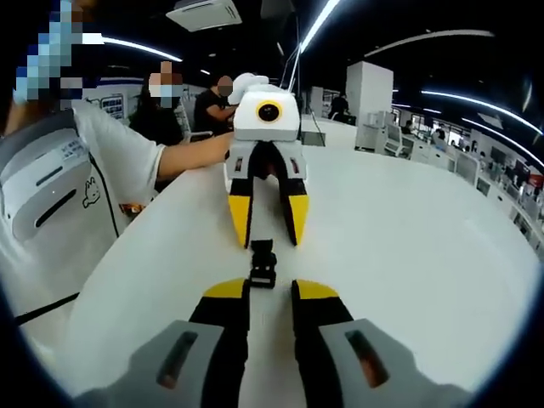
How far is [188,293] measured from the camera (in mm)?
127

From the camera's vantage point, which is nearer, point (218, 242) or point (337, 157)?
point (218, 242)

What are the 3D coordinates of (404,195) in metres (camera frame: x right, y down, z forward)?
(0.312, -0.019, 0.338)

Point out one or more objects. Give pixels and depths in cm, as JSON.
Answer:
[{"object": "buckle", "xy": [263, 265], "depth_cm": 15.3}]

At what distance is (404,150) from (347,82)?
10.006ft

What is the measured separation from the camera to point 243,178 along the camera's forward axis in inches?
7.57

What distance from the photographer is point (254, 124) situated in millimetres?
186

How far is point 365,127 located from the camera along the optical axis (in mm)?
3879

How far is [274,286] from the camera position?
145 millimetres

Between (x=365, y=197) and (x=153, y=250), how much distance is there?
1.152 ft

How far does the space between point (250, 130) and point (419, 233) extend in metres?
0.302

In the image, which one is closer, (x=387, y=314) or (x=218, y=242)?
(x=387, y=314)

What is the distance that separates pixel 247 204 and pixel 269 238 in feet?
0.158

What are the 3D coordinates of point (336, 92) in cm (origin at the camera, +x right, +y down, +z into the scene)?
(196.3, -338.8, 442.5)

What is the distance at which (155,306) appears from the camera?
0.354ft

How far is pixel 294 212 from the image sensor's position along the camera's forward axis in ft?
0.611

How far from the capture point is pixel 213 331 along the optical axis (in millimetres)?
56

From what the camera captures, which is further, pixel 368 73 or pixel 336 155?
pixel 368 73
